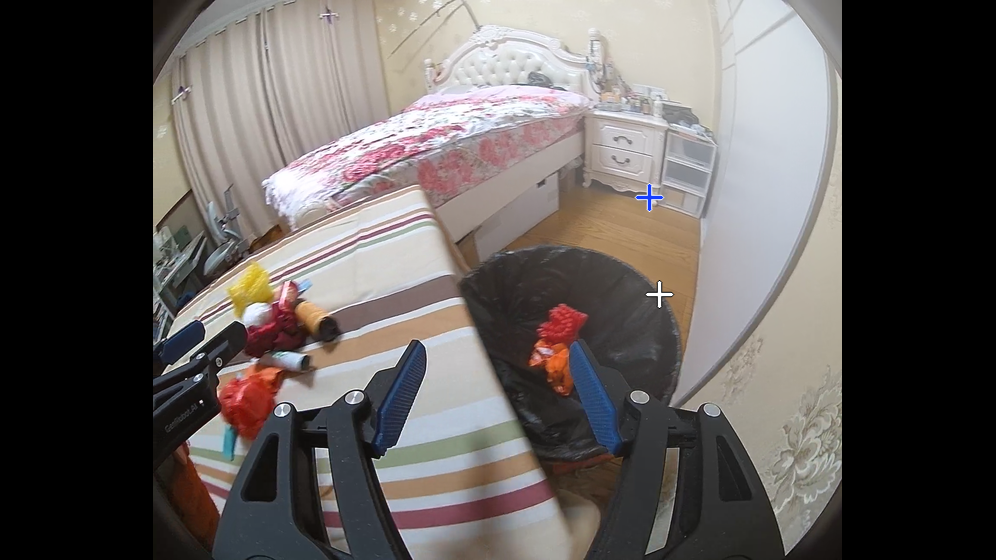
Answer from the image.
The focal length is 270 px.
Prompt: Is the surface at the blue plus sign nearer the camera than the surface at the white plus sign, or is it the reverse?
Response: the surface at the white plus sign

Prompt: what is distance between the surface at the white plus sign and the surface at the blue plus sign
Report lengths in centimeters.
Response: 152.6 cm

